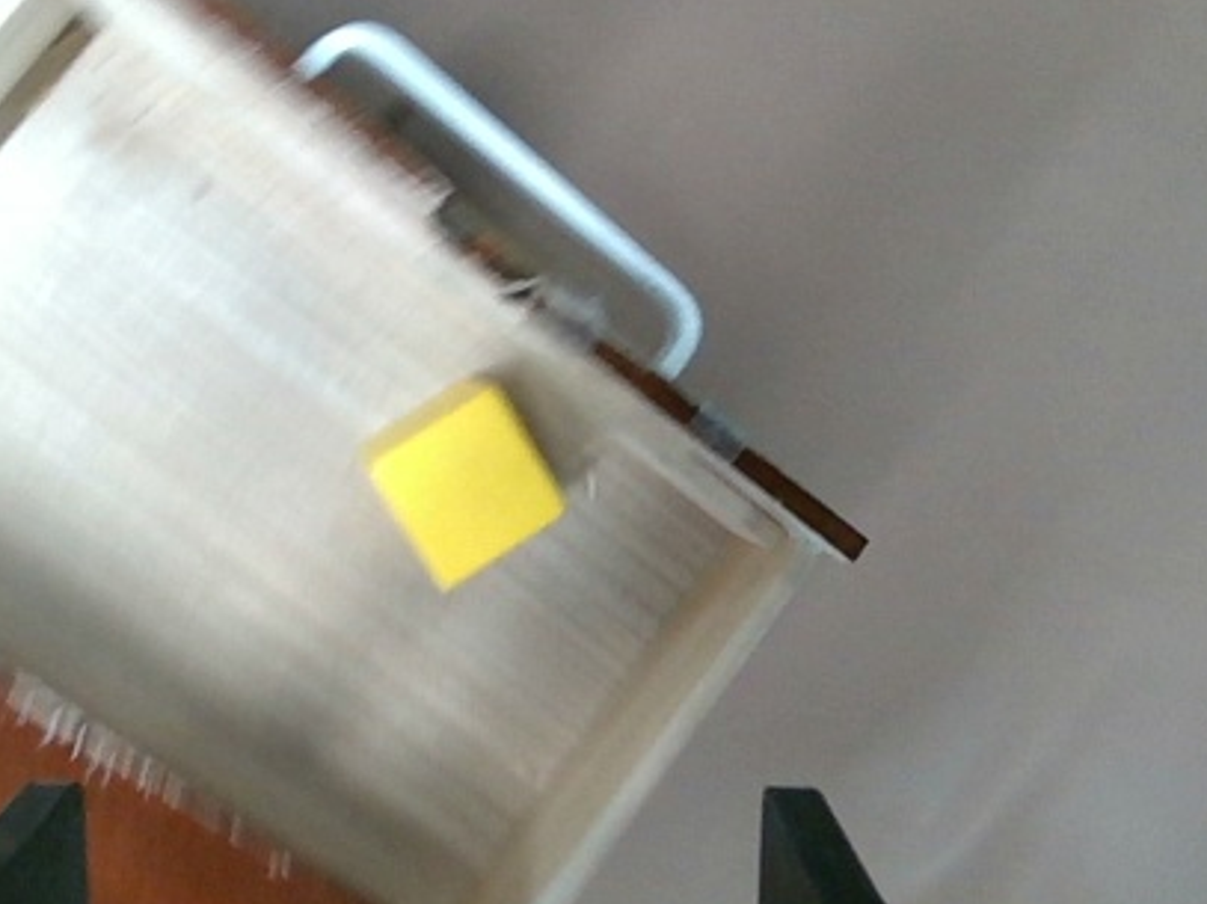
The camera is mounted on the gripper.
Does the block at (461, 487) measure less than 1 in in width? (Y/N) -> N
Is the white handle down or up from the block at (461, 487) as it appears in the image? -> Up
